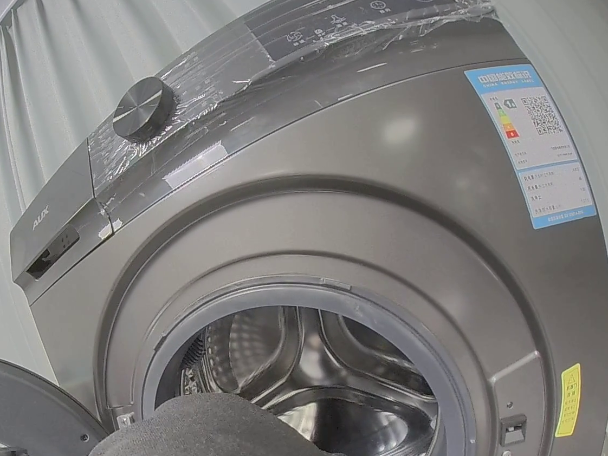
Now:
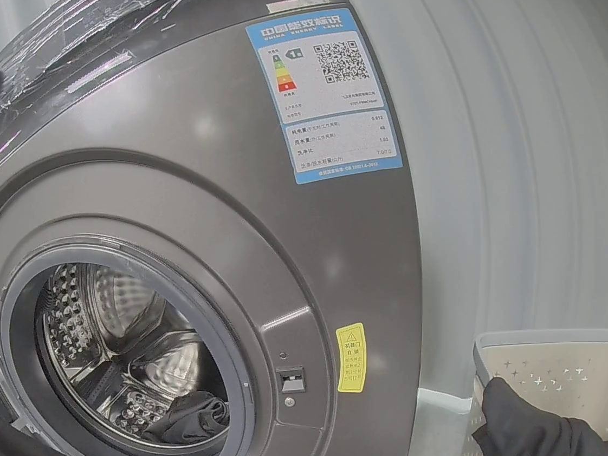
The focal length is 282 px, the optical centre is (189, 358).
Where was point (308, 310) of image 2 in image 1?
[537, 353]
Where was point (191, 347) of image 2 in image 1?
[312, 406]
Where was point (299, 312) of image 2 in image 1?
[531, 356]
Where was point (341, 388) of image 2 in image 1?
[557, 432]
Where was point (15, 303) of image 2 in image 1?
[175, 352]
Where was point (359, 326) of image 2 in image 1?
[577, 367]
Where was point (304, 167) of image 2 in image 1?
[537, 212]
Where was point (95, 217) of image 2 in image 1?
[309, 254]
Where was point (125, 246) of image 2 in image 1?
[356, 287]
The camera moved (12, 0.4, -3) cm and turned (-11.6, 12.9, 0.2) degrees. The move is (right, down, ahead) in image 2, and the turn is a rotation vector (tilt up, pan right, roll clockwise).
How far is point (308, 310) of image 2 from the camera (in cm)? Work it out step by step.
Same point in image 1: (537, 353)
Lens distortion: too large to triangulate
Depth ~ 18.2 cm
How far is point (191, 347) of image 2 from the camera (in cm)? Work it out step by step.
Same point in image 1: (312, 406)
Lens distortion: too large to triangulate
Depth ~ 59.4 cm
